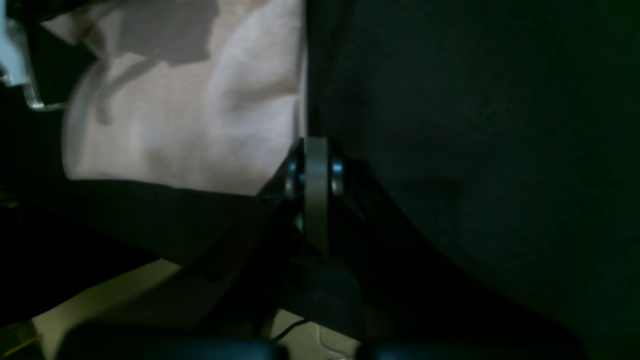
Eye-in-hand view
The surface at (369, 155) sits 0.17 m from the camera.
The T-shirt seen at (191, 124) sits 0.20 m from the camera.
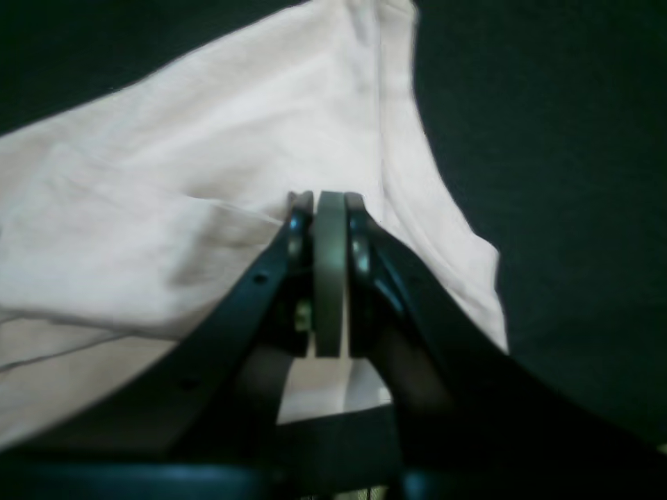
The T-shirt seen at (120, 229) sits 0.21 m from the camera.
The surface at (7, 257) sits 0.21 m from the camera.
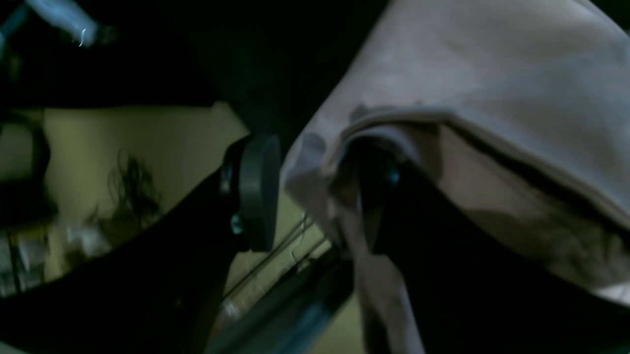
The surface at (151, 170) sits 1.62 m from the camera.
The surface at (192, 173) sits 1.41 m from the camera.
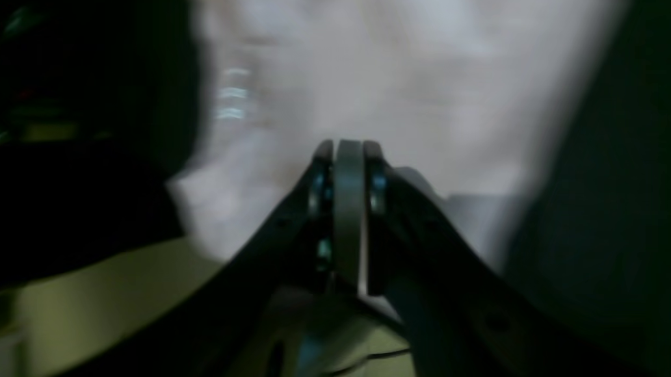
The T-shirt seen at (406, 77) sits 0.20 m from the camera.
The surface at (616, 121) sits 0.15 m from the camera.
